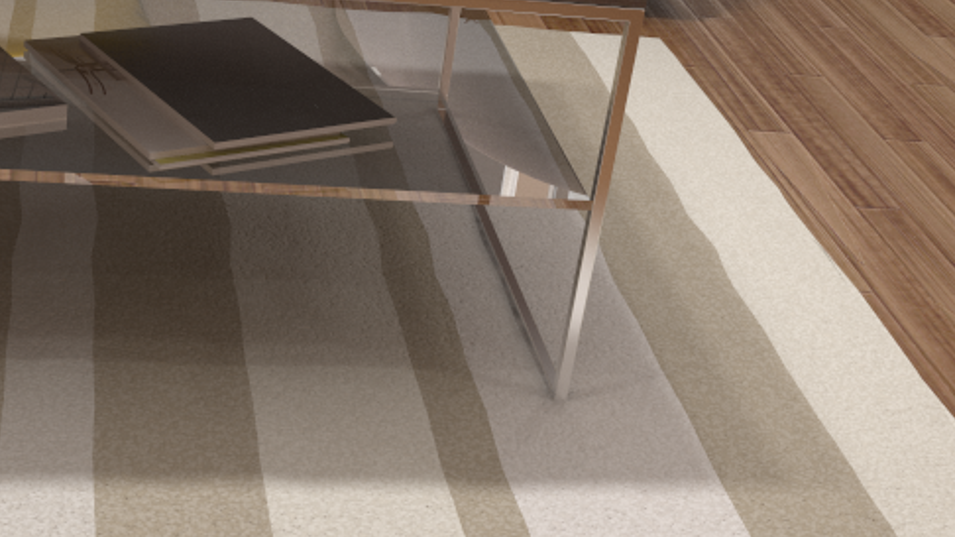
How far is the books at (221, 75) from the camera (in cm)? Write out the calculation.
Opposite edges: (85, 34), (393, 117)
True span: about 38.1 cm
Span in pixels = sqrt((393 - 85)^2 + (117 - 34)^2) = 319 px
Focal length: about 1740 px
Distance from the camera = focal length * true span / span in pixels = 1740 * 38.1 / 319 = 207.8 cm
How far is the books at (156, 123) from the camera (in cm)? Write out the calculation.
Opposite edges: (31, 39), (329, 149)
True span: about 37.4 cm
Span in pixels = sqrt((329 - 31)^2 + (149 - 39)^2) = 318 px
Distance from the camera = focal length * true span / span in pixels = 1740 * 37.4 / 318 = 204.6 cm
